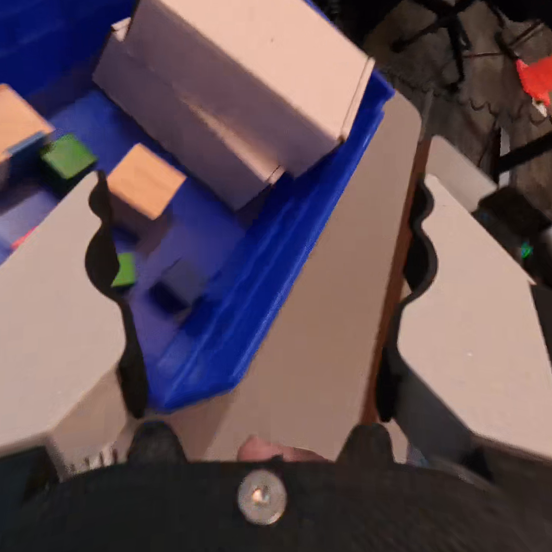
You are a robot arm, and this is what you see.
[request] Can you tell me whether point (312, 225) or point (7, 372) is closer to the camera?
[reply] point (7, 372)
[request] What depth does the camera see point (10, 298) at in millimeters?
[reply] about 81 mm
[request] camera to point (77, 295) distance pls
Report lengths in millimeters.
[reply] about 82 mm
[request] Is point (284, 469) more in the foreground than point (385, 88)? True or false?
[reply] true
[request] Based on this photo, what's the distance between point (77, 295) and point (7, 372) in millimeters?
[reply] about 18 mm
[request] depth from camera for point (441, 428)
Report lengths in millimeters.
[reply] about 71 mm
